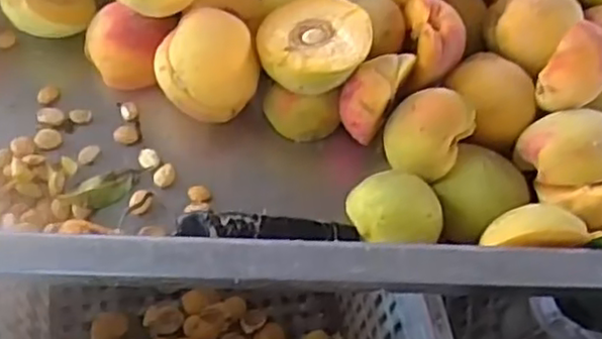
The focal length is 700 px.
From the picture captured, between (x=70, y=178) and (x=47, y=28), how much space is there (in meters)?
0.101

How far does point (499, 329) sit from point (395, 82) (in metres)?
0.368

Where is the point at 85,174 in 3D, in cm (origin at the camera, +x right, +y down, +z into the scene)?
(-13.0, 0.3, 41.2)

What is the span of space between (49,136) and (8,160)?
2.8 centimetres

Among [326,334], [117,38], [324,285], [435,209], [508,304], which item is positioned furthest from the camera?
[326,334]

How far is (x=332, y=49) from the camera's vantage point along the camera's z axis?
398 mm

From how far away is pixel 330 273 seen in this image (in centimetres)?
34.4

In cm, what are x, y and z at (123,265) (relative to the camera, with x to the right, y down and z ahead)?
(-8.6, 4.7, 33.2)

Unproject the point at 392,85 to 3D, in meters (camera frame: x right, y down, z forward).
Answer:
(0.053, -0.049, 0.411)

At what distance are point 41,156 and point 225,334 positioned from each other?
1.375 ft

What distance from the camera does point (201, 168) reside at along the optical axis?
0.428 m

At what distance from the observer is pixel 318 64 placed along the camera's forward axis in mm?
397

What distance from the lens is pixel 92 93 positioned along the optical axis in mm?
447

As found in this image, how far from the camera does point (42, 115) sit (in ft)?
1.392

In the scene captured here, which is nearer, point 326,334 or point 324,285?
point 324,285

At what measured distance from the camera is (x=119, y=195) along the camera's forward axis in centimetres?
40.5

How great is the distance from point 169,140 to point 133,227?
6.5 centimetres

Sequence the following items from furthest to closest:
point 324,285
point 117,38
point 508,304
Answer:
point 508,304, point 117,38, point 324,285

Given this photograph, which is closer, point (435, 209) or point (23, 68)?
point (435, 209)

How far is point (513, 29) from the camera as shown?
0.446 m

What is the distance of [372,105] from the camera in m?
0.411

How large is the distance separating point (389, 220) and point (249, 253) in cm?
8.0
